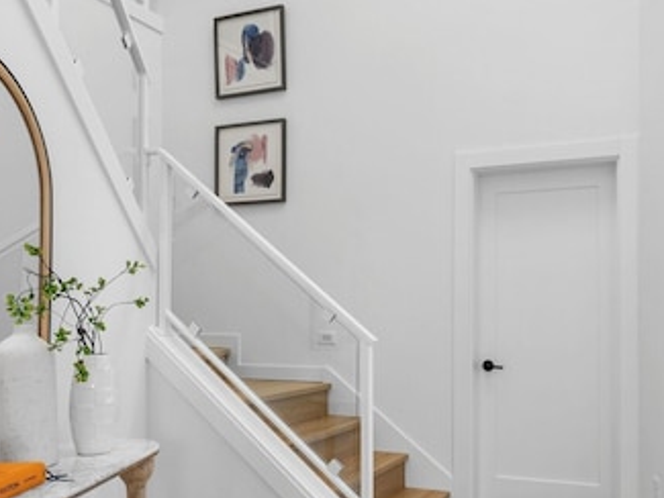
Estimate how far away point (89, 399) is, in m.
1.928
